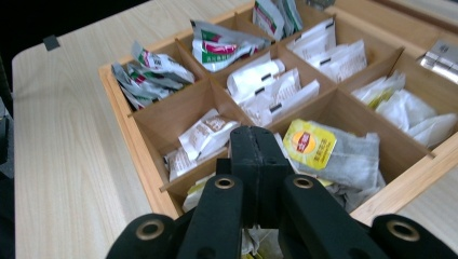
Prompt: To pick up the yellow tag at 309,141, how wide is it across? I need it in centimeters.
Response: 3.1 cm.

Prompt: distance from camera to the yellow tag at 309,141? I need it in centimeters.
Response: 15.9 cm.

